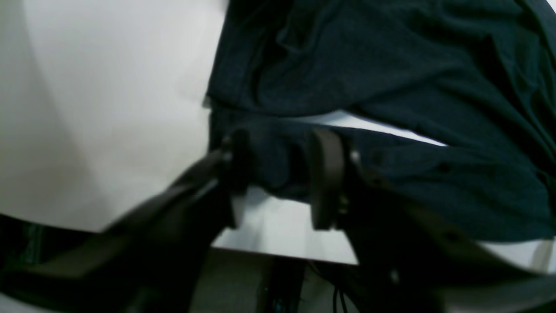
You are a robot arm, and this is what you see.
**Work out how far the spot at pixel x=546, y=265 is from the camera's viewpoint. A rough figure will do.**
About 25 centimetres

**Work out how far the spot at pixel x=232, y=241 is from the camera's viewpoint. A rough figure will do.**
About 17 centimetres

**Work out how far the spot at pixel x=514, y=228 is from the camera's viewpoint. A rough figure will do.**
About 22 centimetres

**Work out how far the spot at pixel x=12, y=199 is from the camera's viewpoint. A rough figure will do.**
About 14 centimetres

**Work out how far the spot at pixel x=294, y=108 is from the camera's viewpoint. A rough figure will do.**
About 17 centimetres

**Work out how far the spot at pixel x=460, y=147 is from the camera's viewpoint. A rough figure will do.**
About 21 centimetres

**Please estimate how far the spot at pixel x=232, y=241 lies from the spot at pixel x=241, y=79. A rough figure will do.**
About 12 centimetres

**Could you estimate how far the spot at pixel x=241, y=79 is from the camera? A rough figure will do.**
About 17 centimetres

